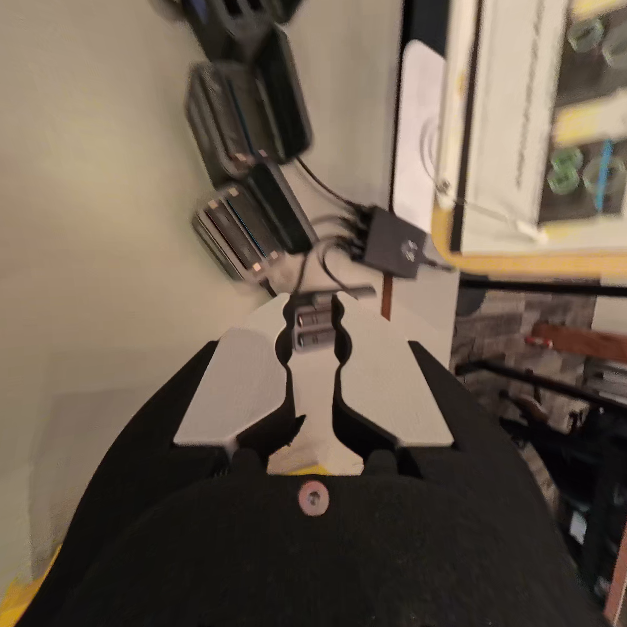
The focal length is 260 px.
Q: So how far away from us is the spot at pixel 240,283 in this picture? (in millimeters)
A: 274mm
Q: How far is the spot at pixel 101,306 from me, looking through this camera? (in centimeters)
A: 22.0cm
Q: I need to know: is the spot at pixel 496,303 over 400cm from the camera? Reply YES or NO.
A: NO
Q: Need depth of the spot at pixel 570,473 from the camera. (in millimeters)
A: 1608mm
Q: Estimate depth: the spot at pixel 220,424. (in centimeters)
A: 6.7cm
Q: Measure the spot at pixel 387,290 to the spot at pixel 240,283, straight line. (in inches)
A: 8.3in
